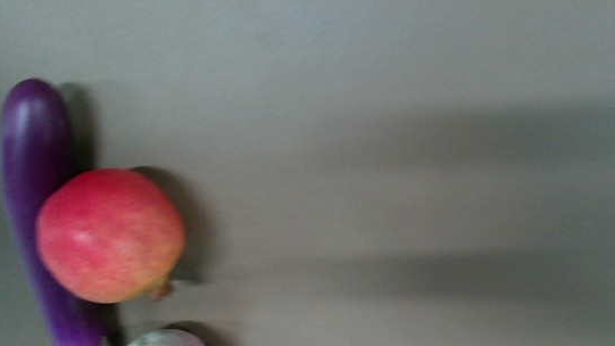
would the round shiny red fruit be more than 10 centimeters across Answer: No
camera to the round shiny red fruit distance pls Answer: Around 23.6 centimeters
